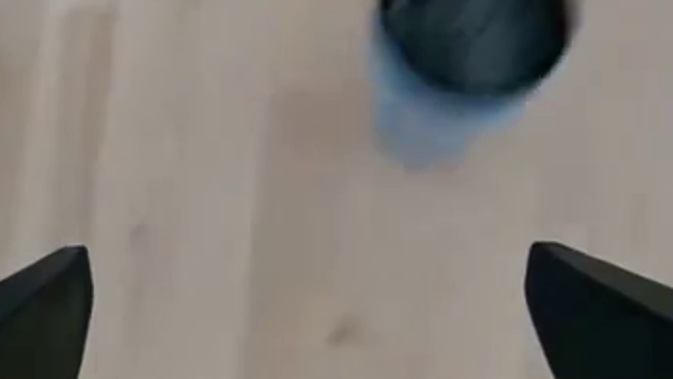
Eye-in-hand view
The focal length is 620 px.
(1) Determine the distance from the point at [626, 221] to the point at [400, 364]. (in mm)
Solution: Roughly 131 mm in a straight line.
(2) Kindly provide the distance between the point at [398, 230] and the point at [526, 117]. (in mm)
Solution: Estimated: 86 mm.
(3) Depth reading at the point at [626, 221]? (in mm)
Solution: Roughly 325 mm.
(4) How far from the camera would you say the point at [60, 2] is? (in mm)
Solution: 352 mm.
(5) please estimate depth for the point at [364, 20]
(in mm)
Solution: It's roughly 339 mm from the lens.
